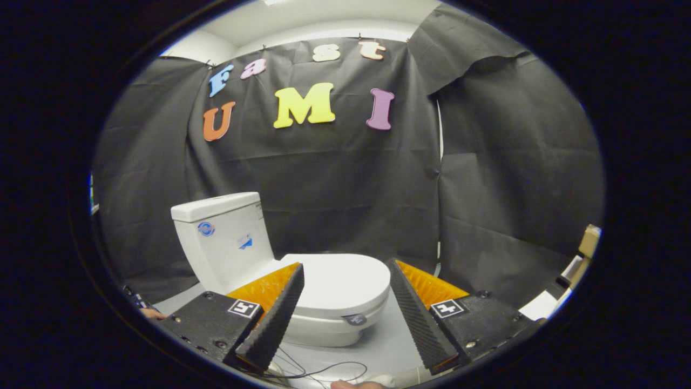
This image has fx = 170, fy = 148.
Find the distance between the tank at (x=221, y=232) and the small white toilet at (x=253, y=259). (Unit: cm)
Close to 20.7 cm.
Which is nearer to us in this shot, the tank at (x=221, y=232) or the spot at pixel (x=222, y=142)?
The tank at (x=221, y=232) is closer to the camera.
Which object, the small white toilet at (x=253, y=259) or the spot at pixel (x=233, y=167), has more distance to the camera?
It's the spot at pixel (x=233, y=167).
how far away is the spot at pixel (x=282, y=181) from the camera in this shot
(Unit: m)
Its depth is about 1.030 m.
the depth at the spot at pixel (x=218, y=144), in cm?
Depth: 90.8 cm.
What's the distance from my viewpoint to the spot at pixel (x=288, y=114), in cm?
It's about 88.7 cm away.
